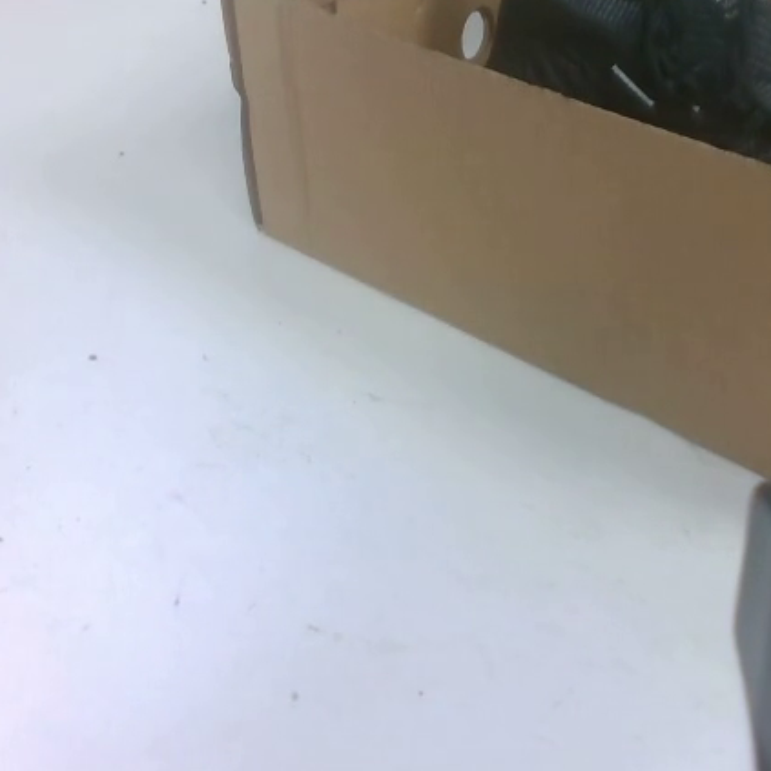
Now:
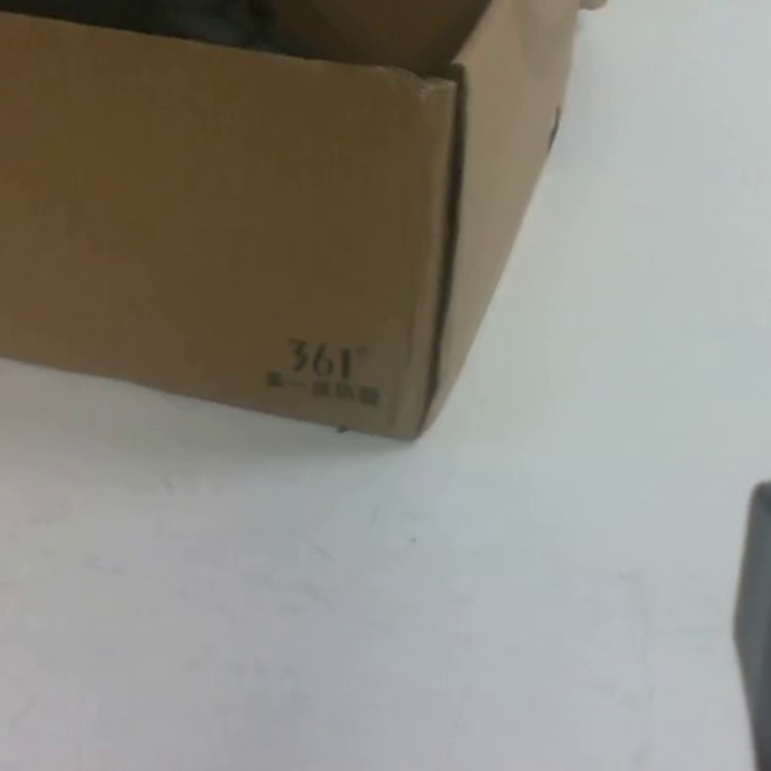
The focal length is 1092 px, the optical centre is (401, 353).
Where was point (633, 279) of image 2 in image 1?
out of view
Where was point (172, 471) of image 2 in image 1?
[687, 519]
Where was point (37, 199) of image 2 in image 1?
[620, 265]
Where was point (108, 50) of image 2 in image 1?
[727, 169]
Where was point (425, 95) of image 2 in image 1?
out of view
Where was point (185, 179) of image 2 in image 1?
[763, 282]
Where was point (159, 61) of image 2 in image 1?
out of view
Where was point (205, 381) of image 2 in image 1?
[726, 442]
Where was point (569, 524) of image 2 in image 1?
out of view
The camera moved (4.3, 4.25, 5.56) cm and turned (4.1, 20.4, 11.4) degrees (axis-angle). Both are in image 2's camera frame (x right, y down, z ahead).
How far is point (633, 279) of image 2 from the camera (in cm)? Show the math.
In image 1: out of view, so can't triangulate
Depth by eye ≈ 42.6 cm
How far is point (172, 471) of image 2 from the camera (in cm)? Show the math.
In image 1: (687, 519)
Lens distortion: small
Without the rotation = (687, 519) rotated by (-4.1, -20.4, -11.4) degrees = (329, 573)
Parallax in x = 329 − 172 = 157 px
Pixels from centre = 329 − 401 = -72 px
Depth = (focal length × move right − pixels from centre × move ahead) ÷ parallax = (1092 × 4.3 − (-72) × 5.56) ÷ 157 = (4695.6 − (-400.32)) ÷ 157 = 5095.92 ÷ 157 = 32.5 cm
